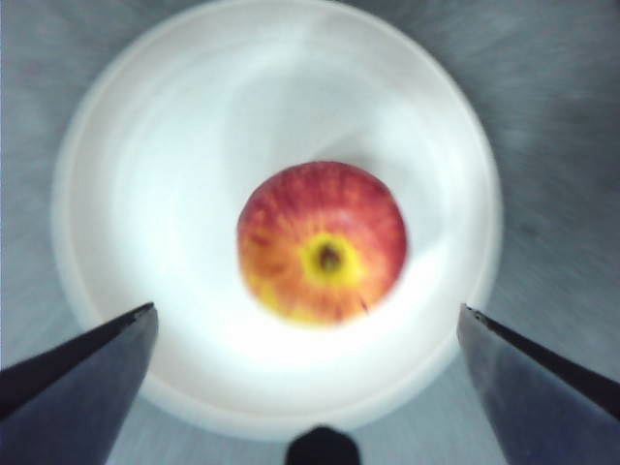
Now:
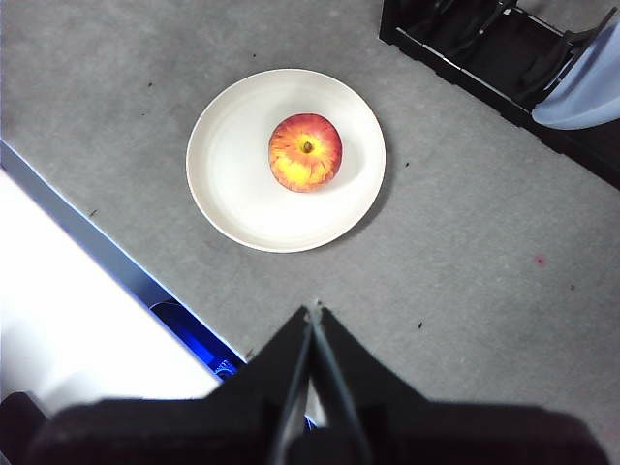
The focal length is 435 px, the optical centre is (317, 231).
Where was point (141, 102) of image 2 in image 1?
out of view
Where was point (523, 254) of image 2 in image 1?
out of view
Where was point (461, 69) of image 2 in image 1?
out of view
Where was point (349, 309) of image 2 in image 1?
out of view
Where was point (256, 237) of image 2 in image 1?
[218, 381]
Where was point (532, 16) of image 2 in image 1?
out of view
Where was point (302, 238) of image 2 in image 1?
[308, 386]
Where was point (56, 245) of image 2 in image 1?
out of view
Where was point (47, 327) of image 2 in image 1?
out of view
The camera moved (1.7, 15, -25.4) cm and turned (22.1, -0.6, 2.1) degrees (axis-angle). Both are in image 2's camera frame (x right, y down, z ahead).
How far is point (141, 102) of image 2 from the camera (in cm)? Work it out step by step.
Match in image 1: out of view, so can't triangulate
Depth: about 48.8 cm
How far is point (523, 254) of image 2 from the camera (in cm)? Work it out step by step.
Match in image 1: out of view, so can't triangulate
Depth: about 42.6 cm
